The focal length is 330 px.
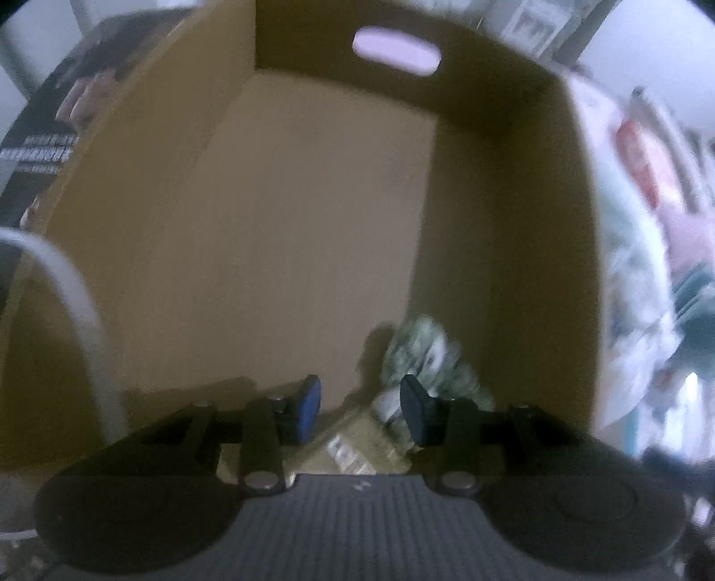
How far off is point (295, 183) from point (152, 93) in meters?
0.123

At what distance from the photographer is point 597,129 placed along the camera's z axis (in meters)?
0.408

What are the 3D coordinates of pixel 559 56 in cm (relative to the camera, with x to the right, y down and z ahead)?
(106.8, -132.0, 119.1)

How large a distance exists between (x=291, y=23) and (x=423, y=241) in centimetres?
23.5

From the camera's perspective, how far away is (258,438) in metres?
0.077

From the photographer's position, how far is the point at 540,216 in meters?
0.210

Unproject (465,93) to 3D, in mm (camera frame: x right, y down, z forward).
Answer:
(98, -194, 256)

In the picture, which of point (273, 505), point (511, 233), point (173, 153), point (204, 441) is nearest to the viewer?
point (273, 505)

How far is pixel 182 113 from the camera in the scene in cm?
17.9

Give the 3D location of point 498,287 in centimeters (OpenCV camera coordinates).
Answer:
(10.4, -1.1, 23.9)

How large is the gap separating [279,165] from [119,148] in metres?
0.125

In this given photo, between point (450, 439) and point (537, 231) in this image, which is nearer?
point (450, 439)

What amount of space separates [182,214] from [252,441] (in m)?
0.193

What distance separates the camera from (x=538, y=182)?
22.0 cm

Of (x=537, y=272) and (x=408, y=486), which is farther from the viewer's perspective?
(x=537, y=272)

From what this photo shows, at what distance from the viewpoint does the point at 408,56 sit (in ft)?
0.890

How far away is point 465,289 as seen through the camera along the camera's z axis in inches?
9.31

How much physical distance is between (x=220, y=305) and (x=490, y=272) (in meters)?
0.196

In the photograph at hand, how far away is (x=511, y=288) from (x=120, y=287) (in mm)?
262

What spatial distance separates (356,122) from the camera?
0.257m

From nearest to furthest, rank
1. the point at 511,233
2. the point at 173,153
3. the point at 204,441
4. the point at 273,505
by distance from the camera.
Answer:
the point at 273,505, the point at 204,441, the point at 173,153, the point at 511,233

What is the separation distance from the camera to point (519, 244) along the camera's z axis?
0.228 m
